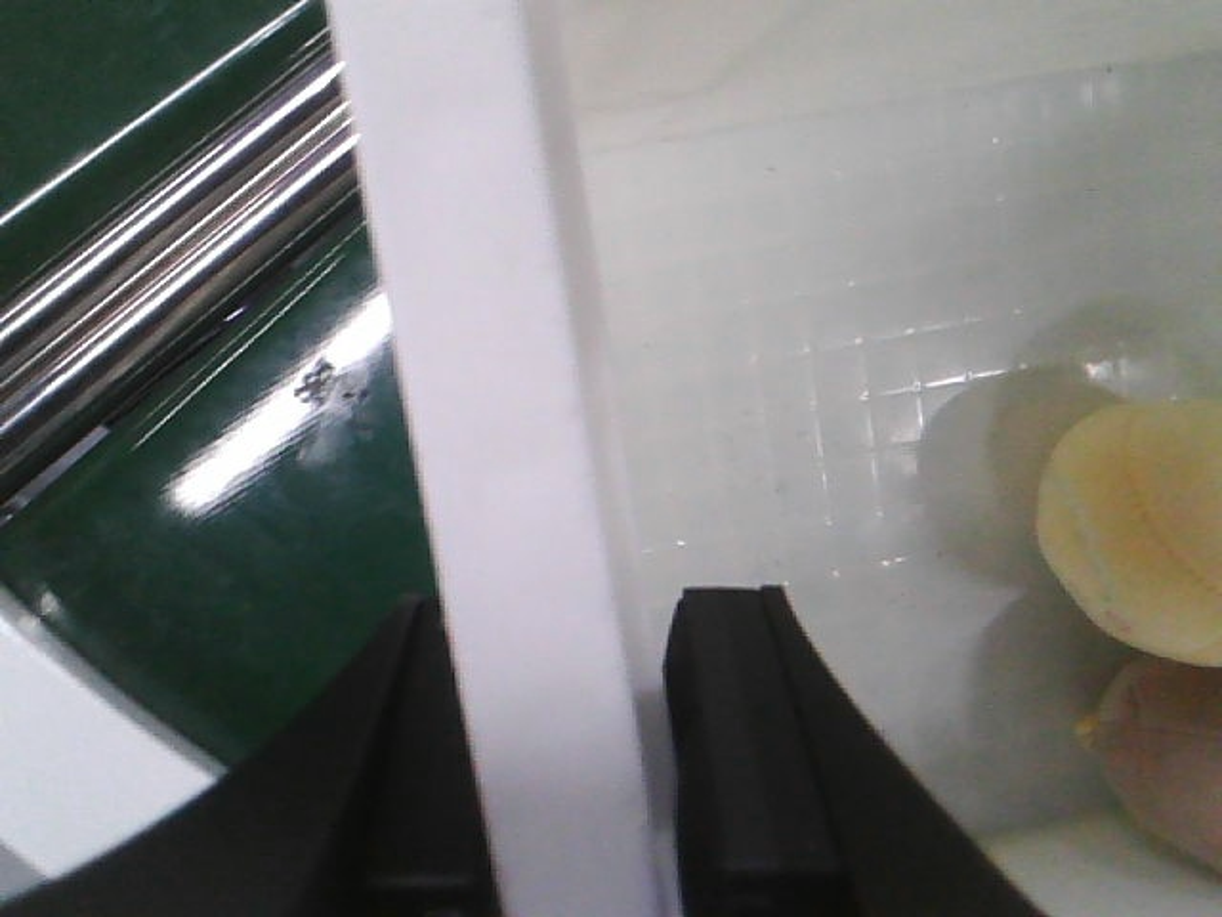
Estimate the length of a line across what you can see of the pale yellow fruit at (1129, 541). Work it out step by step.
Real size ≈ 7.0 cm
Edges: (1129, 404), (1129, 642)
Apparent size = 642 - 404 = 238 px
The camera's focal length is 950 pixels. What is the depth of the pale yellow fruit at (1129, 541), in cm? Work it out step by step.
Distance = focal length · real size / apparent size = 950 · 7.0 / 238 = 27.9 cm
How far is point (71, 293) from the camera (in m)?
0.398
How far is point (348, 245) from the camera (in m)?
0.399
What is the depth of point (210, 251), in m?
0.377
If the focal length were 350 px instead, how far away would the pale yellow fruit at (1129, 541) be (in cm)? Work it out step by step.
Distance = focal length · real size / apparent size = 350 · 7.0 / 238 = 10.3 cm
